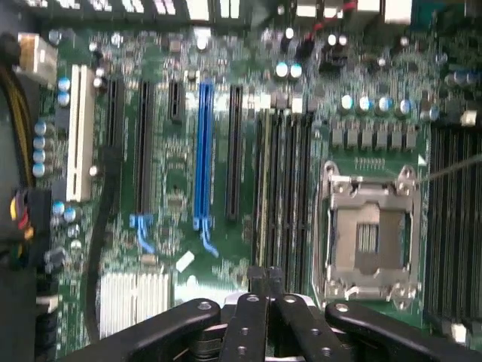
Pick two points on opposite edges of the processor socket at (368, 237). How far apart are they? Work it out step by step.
True span ≈ 8.3 cm
Endpoints: (365, 299), (372, 178)
Span in pixels = √((372 - 365)² + (299 - 178)²) = 121 px
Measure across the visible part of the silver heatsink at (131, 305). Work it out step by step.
True span ≈ 4.6 cm
Endpoints: (100, 305), (169, 305)
Span in pixels = 169 - 100 = 69 px
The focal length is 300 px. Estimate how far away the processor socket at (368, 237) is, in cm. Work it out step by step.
Depth = focal length × true span / span in pixels = 300 × 8.3 / 121 = 20.6 cm
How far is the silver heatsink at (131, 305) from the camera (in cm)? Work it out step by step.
Depth = focal length × true span / span in pixels = 300 × 4.6 / 69 = 20.0 cm
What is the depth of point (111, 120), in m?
0.197
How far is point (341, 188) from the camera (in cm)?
20.4
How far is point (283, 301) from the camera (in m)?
0.110
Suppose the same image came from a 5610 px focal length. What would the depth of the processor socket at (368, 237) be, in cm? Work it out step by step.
Depth = focal length × true span / span in pixels = 5610 × 8.3 / 121 = 384.8 cm
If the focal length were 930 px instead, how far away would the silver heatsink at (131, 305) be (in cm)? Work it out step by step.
Depth = focal length × true span / span in pixels = 930 × 4.6 / 69 = 62.0 cm
